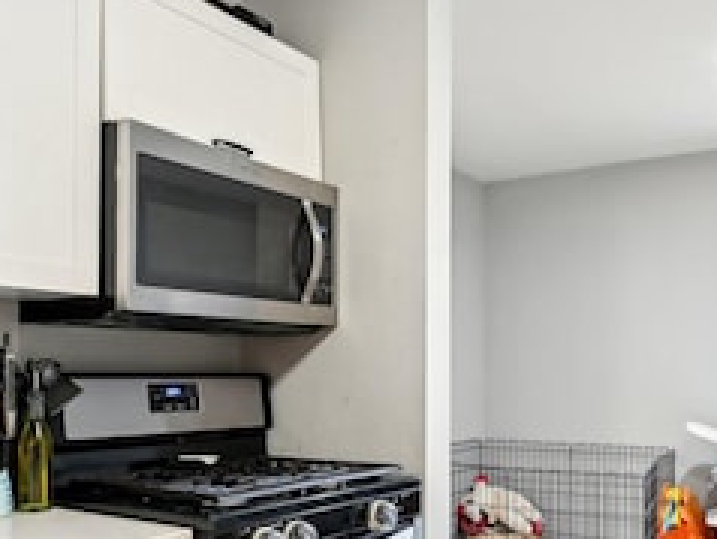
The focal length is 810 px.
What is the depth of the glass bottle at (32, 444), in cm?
185.1
